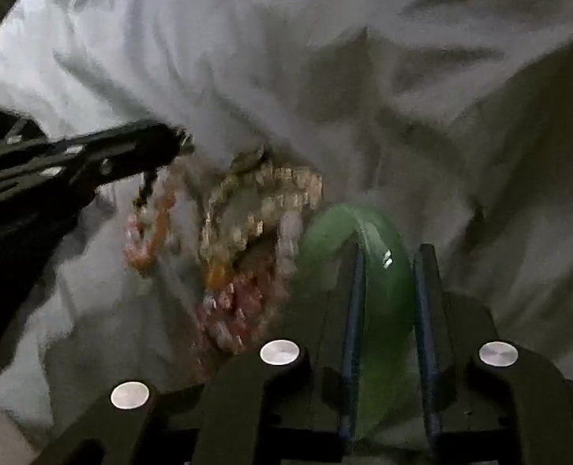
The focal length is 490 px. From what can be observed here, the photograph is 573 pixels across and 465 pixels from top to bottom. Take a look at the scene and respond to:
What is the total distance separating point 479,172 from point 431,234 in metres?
0.03

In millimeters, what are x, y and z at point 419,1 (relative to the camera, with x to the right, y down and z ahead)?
(66, -118, 223)

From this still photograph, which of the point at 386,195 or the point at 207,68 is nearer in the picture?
the point at 386,195

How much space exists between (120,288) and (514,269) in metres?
0.18

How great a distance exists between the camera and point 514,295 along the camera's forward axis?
0.15 m

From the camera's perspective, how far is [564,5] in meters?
0.19

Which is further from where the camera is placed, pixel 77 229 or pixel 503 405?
pixel 77 229

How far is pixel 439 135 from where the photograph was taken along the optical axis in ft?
0.58

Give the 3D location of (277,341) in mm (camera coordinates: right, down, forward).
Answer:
(-2, 20, 88)

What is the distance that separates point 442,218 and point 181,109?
0.565 feet

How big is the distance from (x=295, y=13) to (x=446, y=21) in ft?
0.31

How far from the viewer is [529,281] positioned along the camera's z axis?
145 mm

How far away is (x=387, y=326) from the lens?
121 mm

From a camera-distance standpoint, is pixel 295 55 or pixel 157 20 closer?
pixel 295 55

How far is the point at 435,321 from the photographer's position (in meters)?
0.09

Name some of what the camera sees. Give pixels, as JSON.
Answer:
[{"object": "orange-brown bead strand", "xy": [151, 225]}, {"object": "green bangle", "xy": [384, 288]}]

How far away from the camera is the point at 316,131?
23.1 centimetres

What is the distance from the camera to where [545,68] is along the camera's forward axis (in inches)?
6.06
